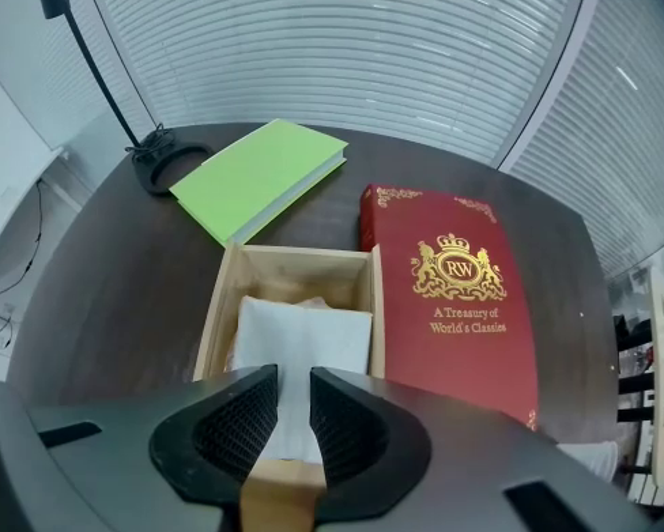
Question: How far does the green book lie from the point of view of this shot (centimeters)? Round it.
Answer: 24 cm

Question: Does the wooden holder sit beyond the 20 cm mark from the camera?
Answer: no

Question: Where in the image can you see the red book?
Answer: (456, 297)

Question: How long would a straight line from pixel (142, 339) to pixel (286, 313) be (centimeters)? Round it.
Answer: 19 cm

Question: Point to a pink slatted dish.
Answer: I can't tell, because I don't see any pink slatted dish.

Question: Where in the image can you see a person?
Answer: The camera can't see the person from here.

